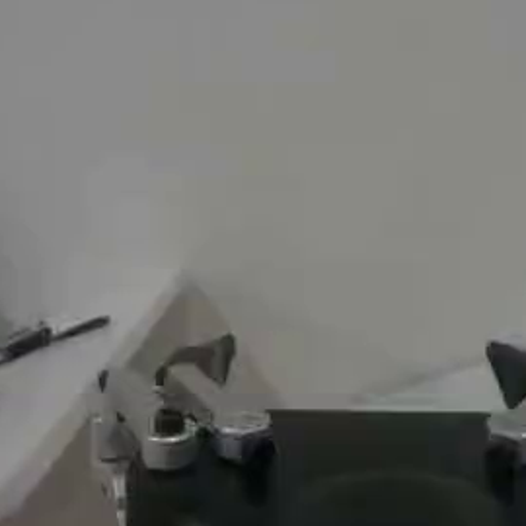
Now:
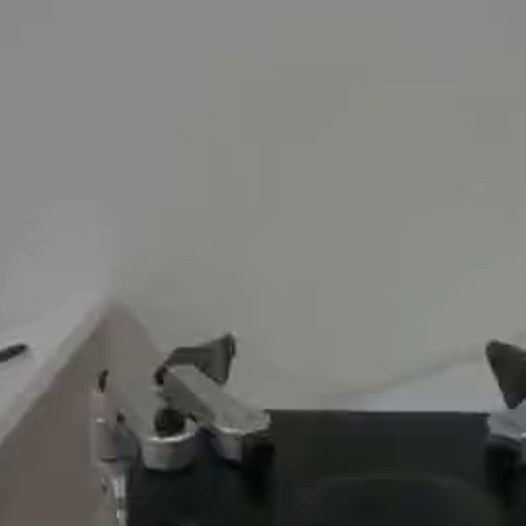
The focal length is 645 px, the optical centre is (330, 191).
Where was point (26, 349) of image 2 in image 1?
[109, 321]
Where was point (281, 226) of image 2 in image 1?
[350, 207]
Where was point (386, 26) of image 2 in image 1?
[460, 7]
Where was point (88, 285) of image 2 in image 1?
[162, 261]
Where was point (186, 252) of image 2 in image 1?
[256, 231]
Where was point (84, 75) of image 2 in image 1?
[162, 57]
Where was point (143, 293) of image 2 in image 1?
[214, 270]
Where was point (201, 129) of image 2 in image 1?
[274, 110]
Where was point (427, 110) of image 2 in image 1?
[499, 91]
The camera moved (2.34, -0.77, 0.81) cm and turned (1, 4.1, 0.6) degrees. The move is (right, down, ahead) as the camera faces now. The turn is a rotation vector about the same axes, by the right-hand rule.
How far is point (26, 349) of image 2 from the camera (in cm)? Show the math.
Same point in image 1: (109, 321)
Lens distortion: small
Without the rotation = (109, 321) rotated by (-1, -4.1, -0.6) degrees = (57, 339)
Shift in x = 57 - 26 = 31 px
Pixels from centre = 57 - 330 = -273 px
Depth = (focal length * move right - pixels from centre * move ahead) / shift = (645 * 2.34 - (-273) * 0.81) / 31 = (1509.3 - (-221.13)) / 31 = 1730.43 / 31 = 55.8 cm
